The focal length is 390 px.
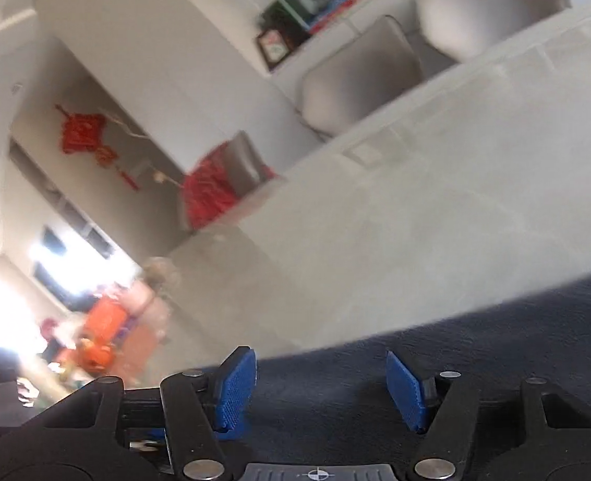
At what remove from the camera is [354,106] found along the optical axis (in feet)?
3.881

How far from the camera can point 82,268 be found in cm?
351.2

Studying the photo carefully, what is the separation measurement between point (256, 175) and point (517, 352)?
1162mm

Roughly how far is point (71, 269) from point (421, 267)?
13.667 feet

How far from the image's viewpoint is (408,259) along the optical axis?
9.38 inches

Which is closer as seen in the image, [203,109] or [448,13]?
[448,13]

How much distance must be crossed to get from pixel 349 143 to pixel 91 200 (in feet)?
9.695

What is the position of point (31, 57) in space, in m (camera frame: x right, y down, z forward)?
(-1.753, -1.230, 1.925)

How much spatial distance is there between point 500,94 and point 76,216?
343.8cm

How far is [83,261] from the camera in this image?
3.418 meters

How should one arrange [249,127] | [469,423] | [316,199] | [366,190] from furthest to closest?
[249,127], [316,199], [366,190], [469,423]

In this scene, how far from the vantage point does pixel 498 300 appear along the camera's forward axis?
0.158 meters

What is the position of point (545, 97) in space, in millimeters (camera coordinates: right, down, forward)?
(199, -120, 254)

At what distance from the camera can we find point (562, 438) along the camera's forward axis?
54 millimetres

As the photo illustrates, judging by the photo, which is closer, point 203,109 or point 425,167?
point 425,167

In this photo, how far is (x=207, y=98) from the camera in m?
1.644

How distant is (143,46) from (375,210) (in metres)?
1.716

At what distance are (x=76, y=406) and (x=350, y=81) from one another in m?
1.214

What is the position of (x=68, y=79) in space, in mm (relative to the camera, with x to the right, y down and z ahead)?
(-1947, -1390, 2717)

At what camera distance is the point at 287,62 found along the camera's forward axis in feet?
4.572

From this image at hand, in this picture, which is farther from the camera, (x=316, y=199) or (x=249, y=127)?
(x=249, y=127)

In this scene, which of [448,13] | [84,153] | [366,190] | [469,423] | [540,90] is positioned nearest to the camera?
[469,423]

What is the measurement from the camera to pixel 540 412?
0.064 meters
